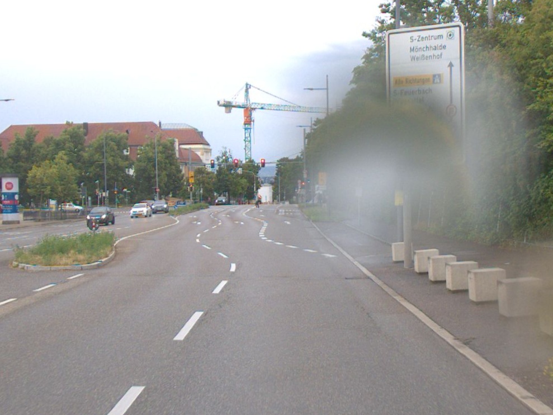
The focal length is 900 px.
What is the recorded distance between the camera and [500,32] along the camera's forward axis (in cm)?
2723

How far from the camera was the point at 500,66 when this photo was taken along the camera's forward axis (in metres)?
23.8

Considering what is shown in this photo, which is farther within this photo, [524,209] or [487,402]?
[524,209]

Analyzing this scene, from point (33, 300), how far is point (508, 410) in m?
10.1

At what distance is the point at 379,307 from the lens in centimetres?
1420

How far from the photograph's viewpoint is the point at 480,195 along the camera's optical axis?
3226cm

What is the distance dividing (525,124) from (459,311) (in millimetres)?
14944

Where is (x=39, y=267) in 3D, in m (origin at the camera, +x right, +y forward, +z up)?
(-5.93, 22.82, -1.43)

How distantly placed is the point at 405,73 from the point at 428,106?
983 millimetres

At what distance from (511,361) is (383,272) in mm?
11524

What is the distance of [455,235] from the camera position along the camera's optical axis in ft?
111

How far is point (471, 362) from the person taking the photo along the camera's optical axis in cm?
903

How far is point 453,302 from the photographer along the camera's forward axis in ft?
45.7

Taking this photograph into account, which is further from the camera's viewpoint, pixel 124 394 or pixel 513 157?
pixel 513 157

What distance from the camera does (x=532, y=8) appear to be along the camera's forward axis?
72.8ft

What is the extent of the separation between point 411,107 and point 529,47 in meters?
4.58

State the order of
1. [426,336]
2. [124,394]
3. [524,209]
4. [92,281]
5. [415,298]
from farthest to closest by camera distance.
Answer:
1. [524,209]
2. [92,281]
3. [415,298]
4. [426,336]
5. [124,394]

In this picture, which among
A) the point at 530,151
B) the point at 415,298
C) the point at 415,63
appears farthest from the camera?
the point at 530,151

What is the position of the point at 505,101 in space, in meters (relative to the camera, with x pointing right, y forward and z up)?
(6.13, 23.95, 2.69)

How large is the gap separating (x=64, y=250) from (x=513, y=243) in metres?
13.4

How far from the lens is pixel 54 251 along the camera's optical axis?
81.9ft

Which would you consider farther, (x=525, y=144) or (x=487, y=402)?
(x=525, y=144)

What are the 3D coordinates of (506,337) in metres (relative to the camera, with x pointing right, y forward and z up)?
(2.61, 10.13, -1.40)
